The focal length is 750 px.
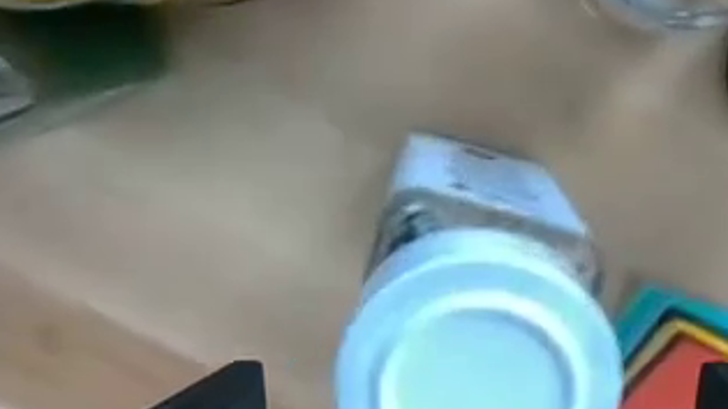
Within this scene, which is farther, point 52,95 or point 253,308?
point 253,308

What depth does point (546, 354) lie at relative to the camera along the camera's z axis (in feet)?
0.368

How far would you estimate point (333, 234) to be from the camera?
0.733 feet

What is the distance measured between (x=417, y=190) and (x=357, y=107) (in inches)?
2.95

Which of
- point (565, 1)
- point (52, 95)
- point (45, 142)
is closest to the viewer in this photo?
point (52, 95)

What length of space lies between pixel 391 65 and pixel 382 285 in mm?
108

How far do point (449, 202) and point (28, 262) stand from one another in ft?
0.505

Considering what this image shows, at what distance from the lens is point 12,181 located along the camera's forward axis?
0.749 feet

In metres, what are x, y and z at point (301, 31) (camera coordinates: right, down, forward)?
(-0.016, -0.047, 0.210)

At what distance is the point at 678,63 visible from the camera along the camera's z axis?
0.662 feet

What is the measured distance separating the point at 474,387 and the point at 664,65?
128 millimetres

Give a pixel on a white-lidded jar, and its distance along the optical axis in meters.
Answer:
(474, 380), 0.113 meters

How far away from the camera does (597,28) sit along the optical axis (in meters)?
0.202

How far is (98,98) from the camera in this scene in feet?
0.589

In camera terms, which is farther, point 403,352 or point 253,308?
point 253,308

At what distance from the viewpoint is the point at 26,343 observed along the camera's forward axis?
0.795 ft

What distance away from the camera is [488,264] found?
0.364 feet

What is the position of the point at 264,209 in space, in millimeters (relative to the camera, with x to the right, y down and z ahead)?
(-29, 2, 224)
